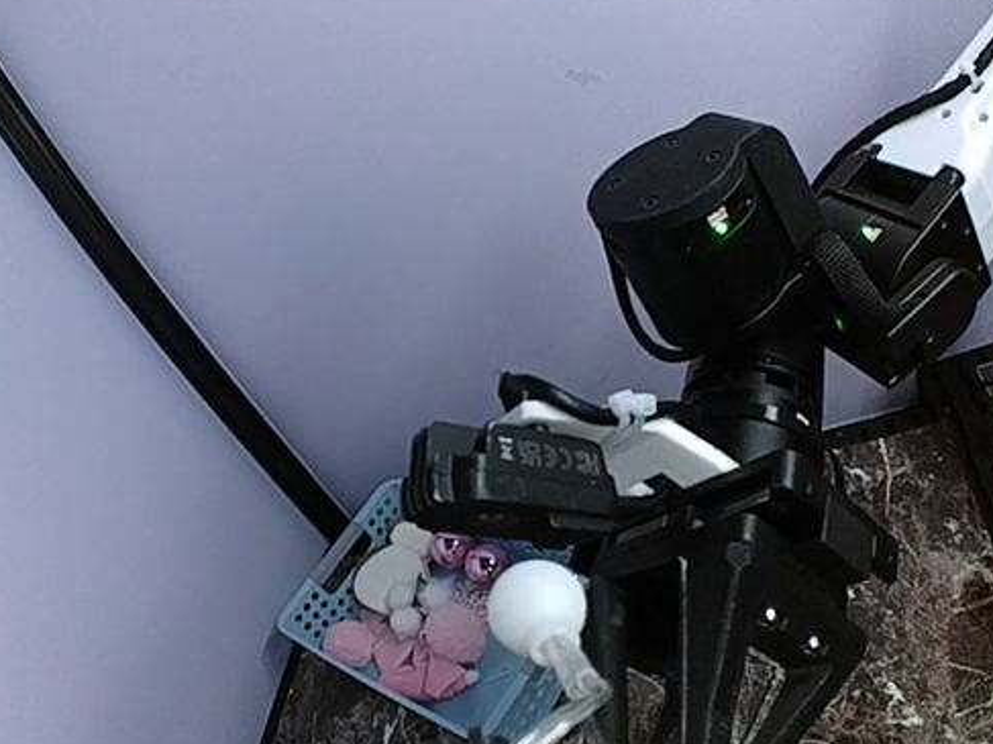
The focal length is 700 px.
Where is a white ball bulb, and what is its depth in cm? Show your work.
Position in the image: (537, 596)
Edge pixels: (522, 656), (551, 560)
Span in the image = √((551 - 522)² + (656 - 560)²) = 100 px
Real span ≈ 1.5 cm
Depth = focal length × real span / span in the image = 700 × 1.5 / 100 = 10.5 cm
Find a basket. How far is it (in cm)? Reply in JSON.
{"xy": [514, 694], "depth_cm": 49.1}
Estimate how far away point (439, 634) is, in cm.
62.3
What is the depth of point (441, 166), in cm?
57.7
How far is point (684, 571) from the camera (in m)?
0.182
